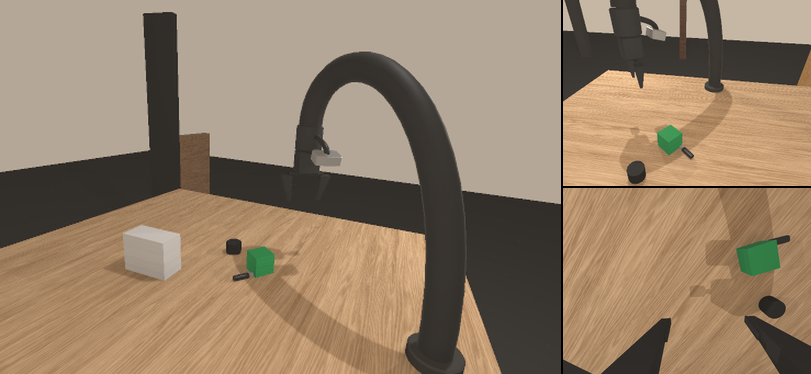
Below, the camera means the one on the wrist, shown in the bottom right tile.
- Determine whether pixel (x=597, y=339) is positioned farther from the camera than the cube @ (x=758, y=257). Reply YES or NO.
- YES
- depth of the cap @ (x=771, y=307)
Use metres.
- 0.272 metres
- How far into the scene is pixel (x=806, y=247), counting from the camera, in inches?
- 10.7 inches
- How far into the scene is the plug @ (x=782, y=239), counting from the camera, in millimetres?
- 255 millimetres
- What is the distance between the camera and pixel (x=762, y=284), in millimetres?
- 291 millimetres
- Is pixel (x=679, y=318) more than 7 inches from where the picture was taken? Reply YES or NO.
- YES
